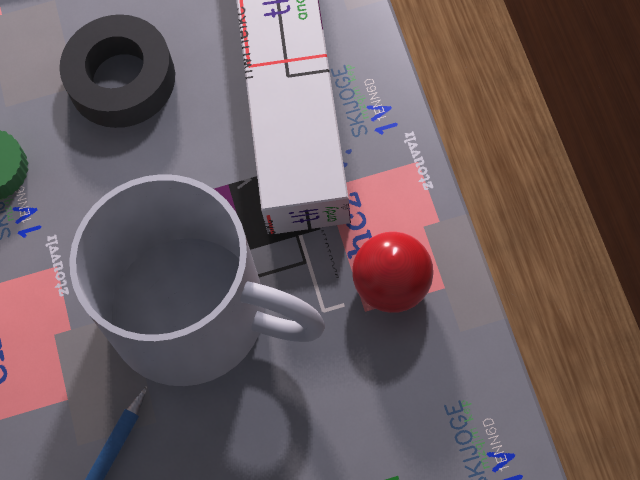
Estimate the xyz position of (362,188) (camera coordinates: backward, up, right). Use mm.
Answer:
(-629, 27, 22)

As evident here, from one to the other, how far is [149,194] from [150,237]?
47 millimetres

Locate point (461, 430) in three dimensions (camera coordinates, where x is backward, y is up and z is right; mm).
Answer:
(-579, -92, 68)

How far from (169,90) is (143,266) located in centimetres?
10.2

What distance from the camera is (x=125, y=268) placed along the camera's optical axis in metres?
0.614

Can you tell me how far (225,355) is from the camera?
57.5 cm

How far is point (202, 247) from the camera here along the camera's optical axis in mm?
618

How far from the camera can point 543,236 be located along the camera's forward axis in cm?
157.2

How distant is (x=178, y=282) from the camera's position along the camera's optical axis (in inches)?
24.08

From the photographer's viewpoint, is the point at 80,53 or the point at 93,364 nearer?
the point at 93,364

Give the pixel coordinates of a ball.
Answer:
(392,272)

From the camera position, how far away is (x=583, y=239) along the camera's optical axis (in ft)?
5.142

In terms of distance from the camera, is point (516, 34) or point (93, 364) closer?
point (93, 364)

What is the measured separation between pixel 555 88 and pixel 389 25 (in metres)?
0.955

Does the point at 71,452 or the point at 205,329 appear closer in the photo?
the point at 205,329

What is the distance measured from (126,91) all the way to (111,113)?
0.047 feet

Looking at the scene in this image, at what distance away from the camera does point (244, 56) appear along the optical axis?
62.5 cm

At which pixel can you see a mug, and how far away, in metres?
(175, 279), 0.612 metres

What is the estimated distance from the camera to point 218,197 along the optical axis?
1.800 feet
